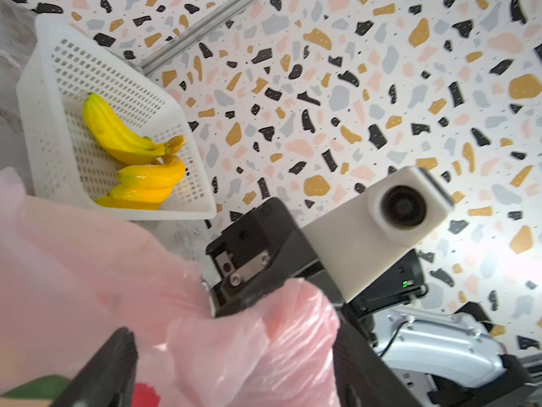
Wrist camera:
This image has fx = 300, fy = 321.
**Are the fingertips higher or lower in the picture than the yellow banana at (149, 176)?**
lower

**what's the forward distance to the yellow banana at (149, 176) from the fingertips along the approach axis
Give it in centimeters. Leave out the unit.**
33.9

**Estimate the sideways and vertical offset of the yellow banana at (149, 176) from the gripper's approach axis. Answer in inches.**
left 5.1; down 5.0

